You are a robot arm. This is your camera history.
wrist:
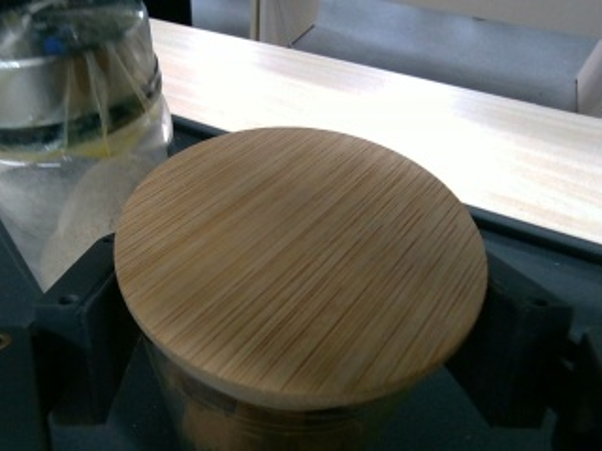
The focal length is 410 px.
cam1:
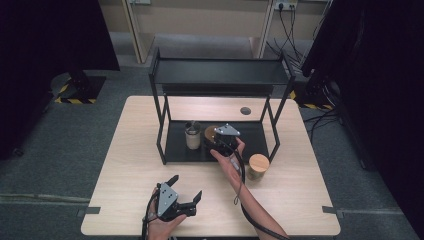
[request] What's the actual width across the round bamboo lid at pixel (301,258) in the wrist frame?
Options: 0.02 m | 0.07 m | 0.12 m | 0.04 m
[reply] 0.07 m
